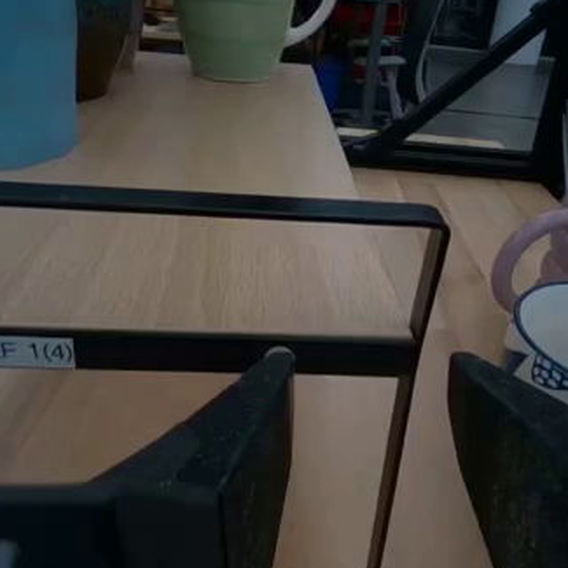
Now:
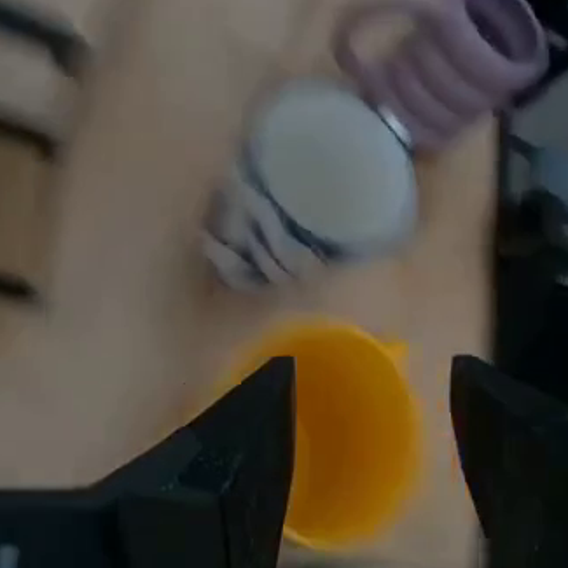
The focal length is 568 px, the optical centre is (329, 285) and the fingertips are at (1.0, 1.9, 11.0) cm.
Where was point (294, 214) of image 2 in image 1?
out of view
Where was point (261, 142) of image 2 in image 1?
[528, 342]
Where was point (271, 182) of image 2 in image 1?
out of view
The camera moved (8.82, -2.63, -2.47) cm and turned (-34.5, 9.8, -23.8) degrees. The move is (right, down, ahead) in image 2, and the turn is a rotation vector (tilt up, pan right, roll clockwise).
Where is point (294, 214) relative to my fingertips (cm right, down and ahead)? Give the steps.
In image 1: out of view, so can't triangulate
Estimated depth ~ 24.0 cm
Right of the camera = (x - centre x) * depth / focal length = (294 - 329) * 24.0 / 568 = -1.5 cm
Down from the camera = (y - centre y) * depth / focal length = (214 - 285) * 24.0 / 568 = -3.0 cm
From the fingertips = (right, down, depth) - fingertips = (-1.5, -3.0, 24.0) - (1.0, 1.9, 11.0) = (-2.5, -4.9, 13.0) cm
Is that point where the fingertips would close? no
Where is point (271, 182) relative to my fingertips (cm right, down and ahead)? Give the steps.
In image 1: out of view, so can't triangulate
Estimated depth ~ 24.0 cm
Right of the camera = (x - centre x) * depth / focal length = (271 - 329) * 24.0 / 568 = -2.5 cm
Down from the camera = (y - centre y) * depth / focal length = (182 - 285) * 24.0 / 568 = -4.4 cm
From the fingertips = (right, down, depth) - fingertips = (-2.5, -4.4, 24.0) - (1.0, 1.9, 11.0) = (-3.5, -6.3, 13.0) cm
Is that point where the fingertips would close? no
